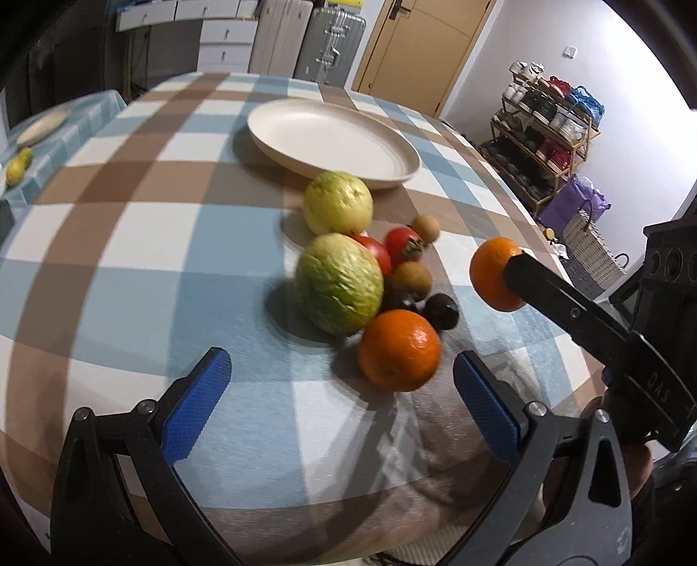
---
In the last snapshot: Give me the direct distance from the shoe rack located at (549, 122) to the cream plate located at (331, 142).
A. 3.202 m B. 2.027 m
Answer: B
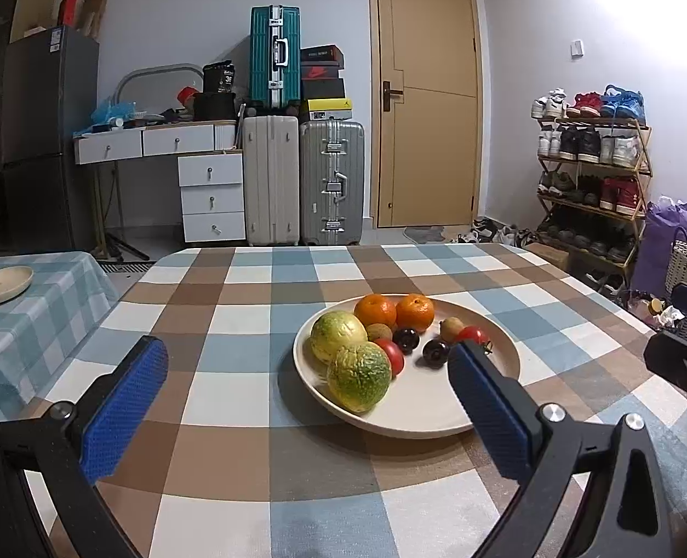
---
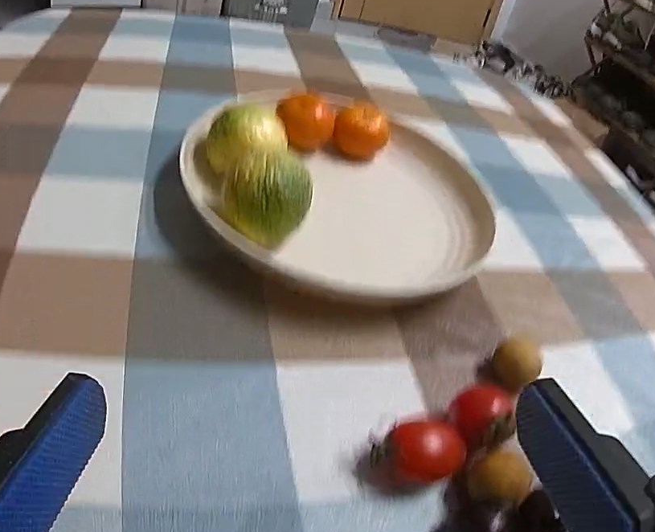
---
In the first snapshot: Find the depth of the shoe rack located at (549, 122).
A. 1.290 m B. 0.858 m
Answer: A
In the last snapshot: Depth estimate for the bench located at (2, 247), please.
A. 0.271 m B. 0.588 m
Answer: A
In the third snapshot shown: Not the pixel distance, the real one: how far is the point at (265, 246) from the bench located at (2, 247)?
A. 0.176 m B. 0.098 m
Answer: A
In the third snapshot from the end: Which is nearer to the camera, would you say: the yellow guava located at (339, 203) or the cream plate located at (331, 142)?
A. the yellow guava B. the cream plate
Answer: A
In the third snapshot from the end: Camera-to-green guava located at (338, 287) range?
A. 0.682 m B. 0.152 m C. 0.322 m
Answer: B
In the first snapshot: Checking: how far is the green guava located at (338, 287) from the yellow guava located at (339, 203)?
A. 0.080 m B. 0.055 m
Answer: A
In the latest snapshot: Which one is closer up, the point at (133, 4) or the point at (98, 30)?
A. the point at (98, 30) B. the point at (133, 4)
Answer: A
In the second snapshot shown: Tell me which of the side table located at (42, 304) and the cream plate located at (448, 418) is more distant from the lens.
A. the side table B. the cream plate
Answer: A
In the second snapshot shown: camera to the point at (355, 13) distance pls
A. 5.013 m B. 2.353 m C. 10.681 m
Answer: B
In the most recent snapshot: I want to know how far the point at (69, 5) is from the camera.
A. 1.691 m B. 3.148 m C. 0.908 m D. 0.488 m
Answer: A
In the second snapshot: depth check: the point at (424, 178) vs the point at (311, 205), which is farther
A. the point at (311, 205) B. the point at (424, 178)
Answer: B
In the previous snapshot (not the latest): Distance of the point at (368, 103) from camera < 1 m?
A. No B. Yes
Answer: A
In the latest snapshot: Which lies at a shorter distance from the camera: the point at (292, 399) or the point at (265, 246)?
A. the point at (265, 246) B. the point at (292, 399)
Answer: B
